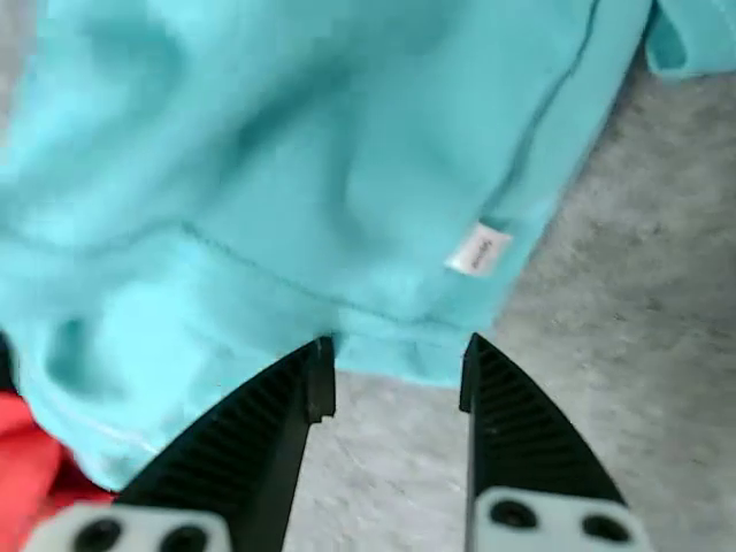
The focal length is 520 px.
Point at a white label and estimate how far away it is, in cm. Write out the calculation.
Position in the image: (480, 248)
Endpoints: (464, 274), (495, 228)
Apparent size = √((495 − 464)² + (274 − 228)²) = 55 px
Actual size ≈ 1.4 cm
Depth = focal length × actual size / apparent size = 520 × 1.4 / 55 = 13.2 cm
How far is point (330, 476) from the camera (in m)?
0.20
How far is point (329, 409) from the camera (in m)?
0.12
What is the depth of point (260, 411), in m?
0.10
